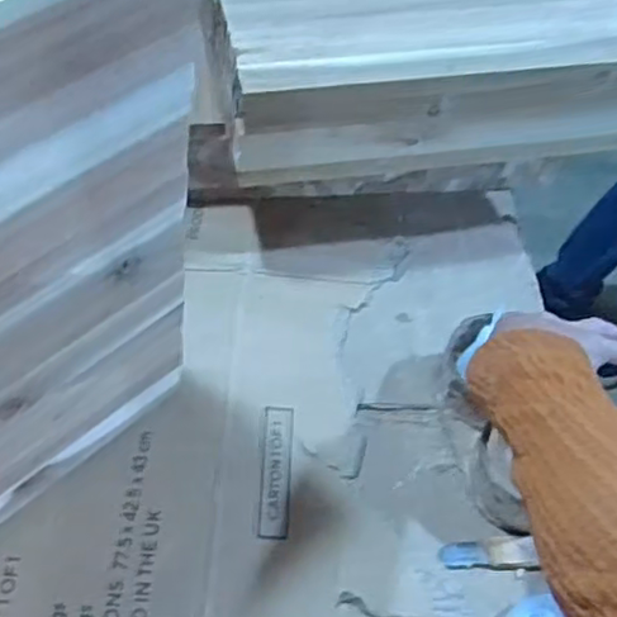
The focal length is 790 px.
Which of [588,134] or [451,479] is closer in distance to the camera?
[451,479]

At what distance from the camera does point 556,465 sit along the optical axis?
42.3cm

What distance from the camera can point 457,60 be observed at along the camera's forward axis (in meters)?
0.616

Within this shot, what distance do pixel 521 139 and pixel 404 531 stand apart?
0.337 metres

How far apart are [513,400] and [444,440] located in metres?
0.164

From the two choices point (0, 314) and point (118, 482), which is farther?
point (118, 482)

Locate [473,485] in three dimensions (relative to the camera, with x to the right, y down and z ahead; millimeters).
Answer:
(126, 136, 624)

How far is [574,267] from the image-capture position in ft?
5.134

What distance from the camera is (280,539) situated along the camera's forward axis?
57.9 centimetres

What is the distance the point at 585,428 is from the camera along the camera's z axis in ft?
1.439

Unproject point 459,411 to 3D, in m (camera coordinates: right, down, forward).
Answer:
(0.122, 0.083, 0.659)

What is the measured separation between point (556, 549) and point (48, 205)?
293 millimetres

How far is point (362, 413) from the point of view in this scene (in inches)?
25.71

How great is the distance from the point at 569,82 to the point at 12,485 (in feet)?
1.719

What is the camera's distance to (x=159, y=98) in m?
0.371

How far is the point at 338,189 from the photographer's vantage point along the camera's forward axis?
0.787 meters

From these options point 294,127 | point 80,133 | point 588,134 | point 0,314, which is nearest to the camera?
point 80,133

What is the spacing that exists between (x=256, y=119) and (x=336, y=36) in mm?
95

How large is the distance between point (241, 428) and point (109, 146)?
0.315 metres

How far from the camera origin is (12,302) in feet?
1.278

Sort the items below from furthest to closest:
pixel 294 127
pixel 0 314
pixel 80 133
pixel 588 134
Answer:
1. pixel 588 134
2. pixel 294 127
3. pixel 0 314
4. pixel 80 133

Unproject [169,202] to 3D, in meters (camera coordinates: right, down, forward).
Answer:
(-0.078, -0.059, 0.435)

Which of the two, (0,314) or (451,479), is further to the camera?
(451,479)
